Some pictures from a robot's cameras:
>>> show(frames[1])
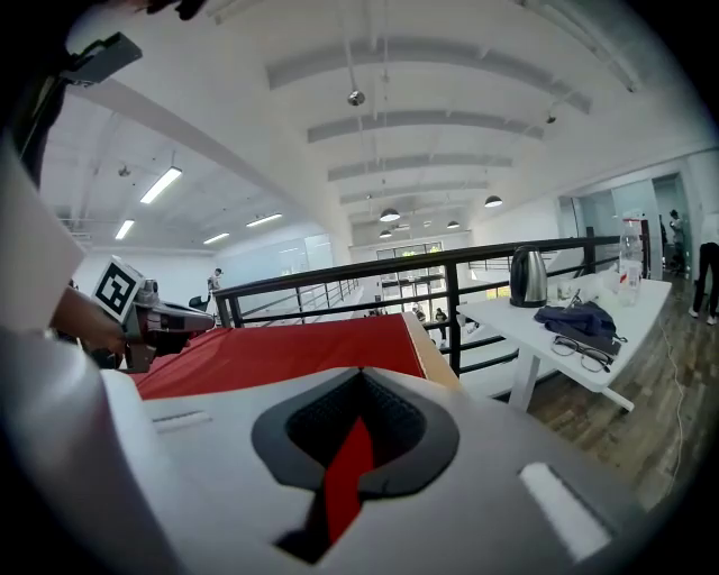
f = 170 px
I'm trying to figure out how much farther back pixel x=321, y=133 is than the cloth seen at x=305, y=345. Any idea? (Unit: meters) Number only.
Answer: 2.0
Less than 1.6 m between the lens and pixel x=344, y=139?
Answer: No.
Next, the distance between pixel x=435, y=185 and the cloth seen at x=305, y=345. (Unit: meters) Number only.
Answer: 6.3
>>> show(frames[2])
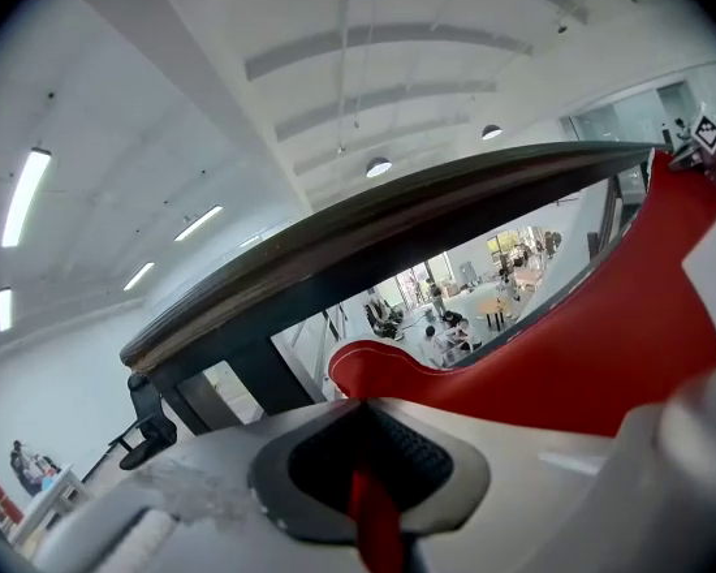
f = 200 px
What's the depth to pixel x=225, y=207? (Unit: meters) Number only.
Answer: 4.0
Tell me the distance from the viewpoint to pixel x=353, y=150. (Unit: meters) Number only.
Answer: 4.6
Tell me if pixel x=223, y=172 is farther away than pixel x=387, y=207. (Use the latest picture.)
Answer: Yes.
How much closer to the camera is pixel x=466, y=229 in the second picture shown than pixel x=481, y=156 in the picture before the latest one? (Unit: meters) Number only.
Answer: 3.3
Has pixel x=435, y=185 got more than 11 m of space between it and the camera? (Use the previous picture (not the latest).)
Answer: No.
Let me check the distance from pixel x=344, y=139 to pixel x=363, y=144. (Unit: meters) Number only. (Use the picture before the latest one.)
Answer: 0.4
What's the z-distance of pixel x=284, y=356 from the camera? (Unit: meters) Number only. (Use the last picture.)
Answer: 0.2
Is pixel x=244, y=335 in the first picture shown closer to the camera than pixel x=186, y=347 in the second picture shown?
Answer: No.
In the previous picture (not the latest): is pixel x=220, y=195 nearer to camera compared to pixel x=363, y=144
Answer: No.
